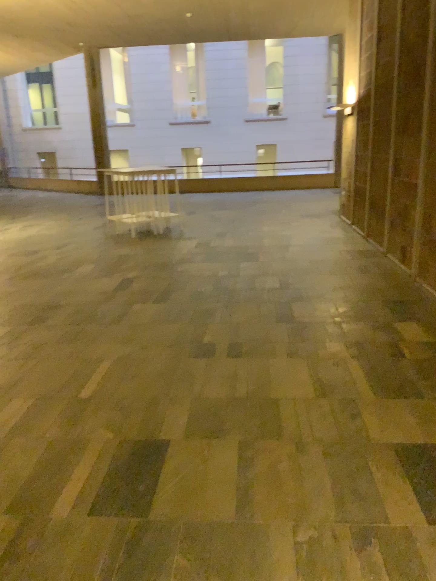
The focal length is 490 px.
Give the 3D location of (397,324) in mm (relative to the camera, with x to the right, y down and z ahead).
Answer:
(1553, 348, 4180)

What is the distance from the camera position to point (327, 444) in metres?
2.58

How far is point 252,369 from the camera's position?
3.49 m

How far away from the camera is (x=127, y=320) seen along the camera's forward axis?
455 cm

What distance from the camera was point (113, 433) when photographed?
2.75 m

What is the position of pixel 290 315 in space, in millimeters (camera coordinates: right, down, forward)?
(688, 293, 4535)

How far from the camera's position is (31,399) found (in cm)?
317

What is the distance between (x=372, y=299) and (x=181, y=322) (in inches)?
75.3

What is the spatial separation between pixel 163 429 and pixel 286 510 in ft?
3.00

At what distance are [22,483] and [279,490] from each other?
1244 millimetres

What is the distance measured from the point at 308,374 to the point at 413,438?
895 millimetres

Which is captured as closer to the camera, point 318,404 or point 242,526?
point 242,526

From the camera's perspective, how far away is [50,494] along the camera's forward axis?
2.28 metres

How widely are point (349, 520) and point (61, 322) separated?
3.25 m

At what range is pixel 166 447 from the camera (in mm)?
2615

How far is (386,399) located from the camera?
3.02 metres

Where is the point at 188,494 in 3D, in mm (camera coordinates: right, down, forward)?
(-132, 974, 2244)

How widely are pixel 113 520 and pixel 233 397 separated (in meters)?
1.19

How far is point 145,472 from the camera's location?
2.41 metres
